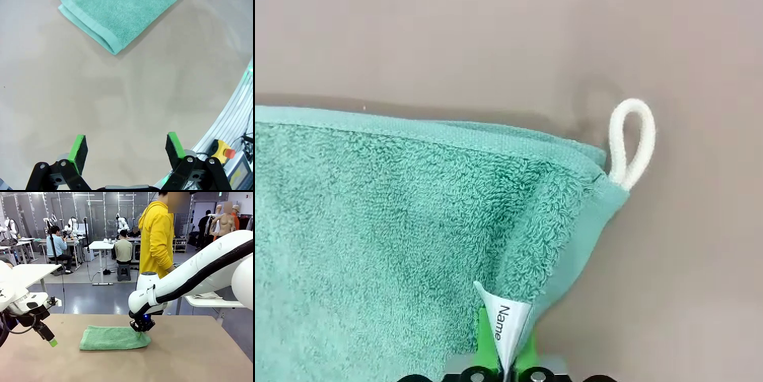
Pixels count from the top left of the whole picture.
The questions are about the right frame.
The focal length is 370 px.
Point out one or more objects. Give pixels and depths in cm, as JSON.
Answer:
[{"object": "green towel", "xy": [357, 241], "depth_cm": 13.3}, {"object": "white name tag", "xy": [507, 332], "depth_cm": 11.3}]

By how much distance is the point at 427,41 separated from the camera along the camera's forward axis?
13.3 centimetres

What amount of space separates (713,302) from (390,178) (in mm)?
158

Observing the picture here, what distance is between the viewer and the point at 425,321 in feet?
0.45

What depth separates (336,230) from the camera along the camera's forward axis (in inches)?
5.22

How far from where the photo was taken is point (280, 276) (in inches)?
5.43

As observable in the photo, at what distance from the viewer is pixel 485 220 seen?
5.04 inches

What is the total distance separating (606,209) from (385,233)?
0.263 ft

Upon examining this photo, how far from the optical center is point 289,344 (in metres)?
0.14

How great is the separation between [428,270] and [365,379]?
70mm

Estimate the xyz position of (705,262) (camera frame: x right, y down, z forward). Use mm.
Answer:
(91, 32, 151)

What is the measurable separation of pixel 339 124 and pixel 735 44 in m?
0.16

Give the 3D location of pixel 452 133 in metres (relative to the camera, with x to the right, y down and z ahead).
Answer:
(-0.019, -0.020, 0.123)

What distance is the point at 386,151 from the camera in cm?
12.5

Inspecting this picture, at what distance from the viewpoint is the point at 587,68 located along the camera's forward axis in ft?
0.44
